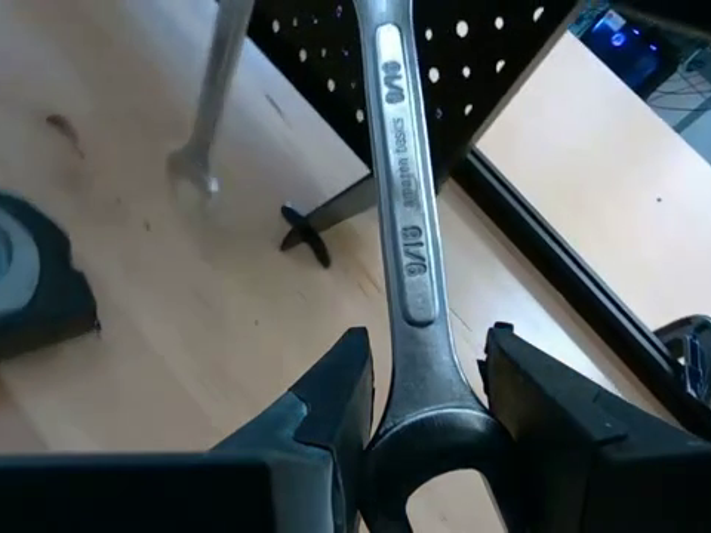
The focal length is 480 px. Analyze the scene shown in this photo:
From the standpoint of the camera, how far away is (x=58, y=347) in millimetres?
178

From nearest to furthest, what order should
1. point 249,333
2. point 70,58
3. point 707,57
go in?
point 249,333 < point 70,58 < point 707,57

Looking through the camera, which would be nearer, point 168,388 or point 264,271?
point 168,388

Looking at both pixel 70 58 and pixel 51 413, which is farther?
pixel 70 58

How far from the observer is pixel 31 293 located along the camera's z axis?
15.3cm

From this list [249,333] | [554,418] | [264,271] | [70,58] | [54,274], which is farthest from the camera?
[70,58]

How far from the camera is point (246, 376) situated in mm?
201

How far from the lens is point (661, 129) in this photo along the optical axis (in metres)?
0.823

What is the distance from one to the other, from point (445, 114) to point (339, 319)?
10.9 cm

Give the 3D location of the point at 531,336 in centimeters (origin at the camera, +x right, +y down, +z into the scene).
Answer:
(10.7, 4.3, 28.6)

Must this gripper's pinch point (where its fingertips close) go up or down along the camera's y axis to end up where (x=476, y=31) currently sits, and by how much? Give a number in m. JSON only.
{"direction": "up", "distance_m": 0.118}

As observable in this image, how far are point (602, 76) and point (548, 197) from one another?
50.8 cm

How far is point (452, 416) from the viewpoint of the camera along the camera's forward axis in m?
0.081

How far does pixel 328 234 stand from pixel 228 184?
0.188ft

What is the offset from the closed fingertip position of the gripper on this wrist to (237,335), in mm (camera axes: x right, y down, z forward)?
(-68, 11, 101)

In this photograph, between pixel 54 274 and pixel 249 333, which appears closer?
pixel 54 274

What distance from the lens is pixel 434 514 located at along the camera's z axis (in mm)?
201

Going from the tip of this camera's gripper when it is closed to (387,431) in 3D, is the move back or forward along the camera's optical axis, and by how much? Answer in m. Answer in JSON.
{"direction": "back", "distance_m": 0.026}

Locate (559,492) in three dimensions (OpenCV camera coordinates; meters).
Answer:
(0.029, 0.032, 0.066)

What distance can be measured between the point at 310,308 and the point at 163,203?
84 mm

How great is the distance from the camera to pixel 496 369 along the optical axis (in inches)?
3.51

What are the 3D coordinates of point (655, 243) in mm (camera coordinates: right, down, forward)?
(361, -28, 552)

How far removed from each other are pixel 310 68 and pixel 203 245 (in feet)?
0.404

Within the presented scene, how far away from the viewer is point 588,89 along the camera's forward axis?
0.752 m

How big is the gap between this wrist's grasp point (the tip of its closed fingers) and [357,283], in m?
0.146

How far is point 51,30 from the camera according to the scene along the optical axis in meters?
0.257

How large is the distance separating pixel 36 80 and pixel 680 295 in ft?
1.933
